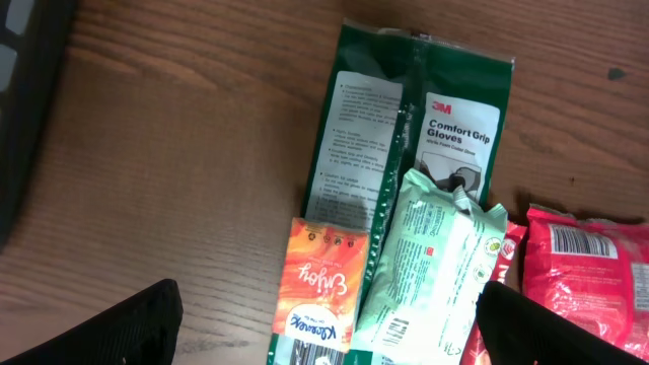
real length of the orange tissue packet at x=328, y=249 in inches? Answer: 2.9in.
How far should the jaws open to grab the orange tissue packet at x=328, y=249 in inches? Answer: 1.9in.
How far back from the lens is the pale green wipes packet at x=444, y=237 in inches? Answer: 8.5in.
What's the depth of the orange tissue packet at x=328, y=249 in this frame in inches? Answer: 8.1in.
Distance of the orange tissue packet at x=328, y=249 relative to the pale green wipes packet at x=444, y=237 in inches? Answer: 3.0in.
